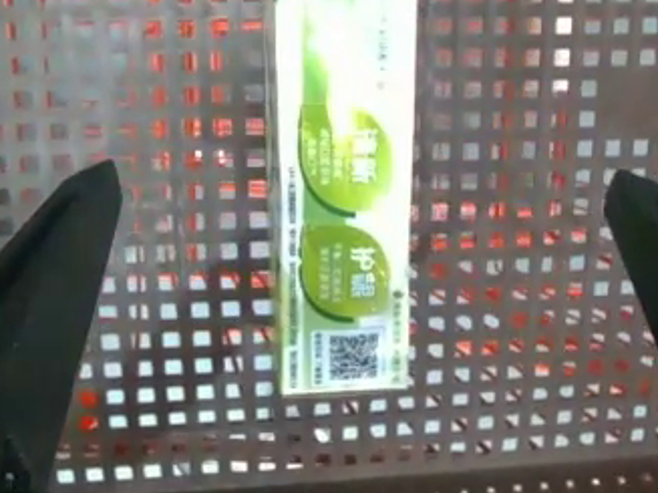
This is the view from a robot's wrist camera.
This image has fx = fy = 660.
> Where along the depth axis is the box at 341,147, counting from the camera? Measure in centimeters. A rough figure will do. Answer "skip" if you can't see it.
18 centimeters
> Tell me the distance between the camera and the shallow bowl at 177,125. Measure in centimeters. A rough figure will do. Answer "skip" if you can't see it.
skip
